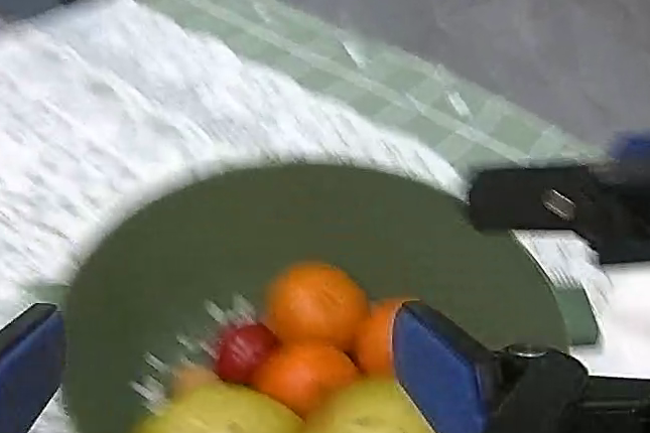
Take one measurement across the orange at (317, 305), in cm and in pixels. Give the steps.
Real size ~ 4.5 cm
Edge pixels: (266, 296), (366, 314)
Apparent size = sqrt((366 - 266)**2 + (314 - 296)**2) = 102 px
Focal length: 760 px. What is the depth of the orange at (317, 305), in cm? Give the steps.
Distance = focal length * real size / apparent size = 760 * 4.5 / 102 = 33.5 cm
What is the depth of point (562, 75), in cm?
138.1
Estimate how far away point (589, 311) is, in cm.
25.9
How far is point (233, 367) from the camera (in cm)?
31.7
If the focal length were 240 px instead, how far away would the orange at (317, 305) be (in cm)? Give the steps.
Distance = focal length * real size / apparent size = 240 * 4.5 / 102 = 10.6 cm
